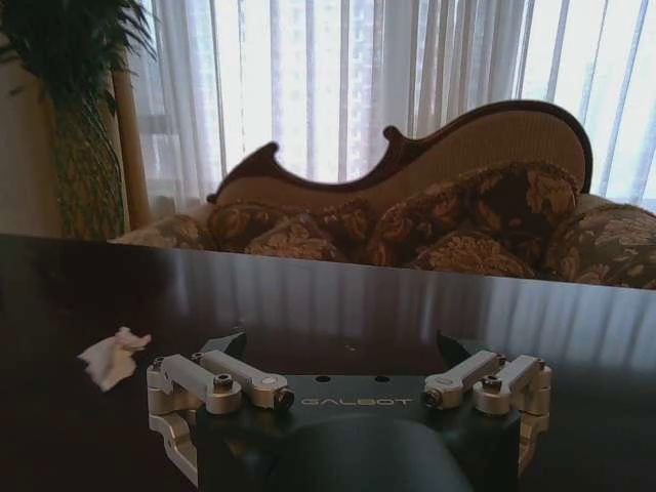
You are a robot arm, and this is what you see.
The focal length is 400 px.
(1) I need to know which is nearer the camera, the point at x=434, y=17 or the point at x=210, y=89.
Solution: The point at x=434, y=17.
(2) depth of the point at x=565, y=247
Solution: 1.32 metres.
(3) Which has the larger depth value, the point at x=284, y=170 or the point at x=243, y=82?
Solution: The point at x=243, y=82.
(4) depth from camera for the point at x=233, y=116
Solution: 2.44 metres.
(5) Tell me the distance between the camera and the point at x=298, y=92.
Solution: 2.31 metres.
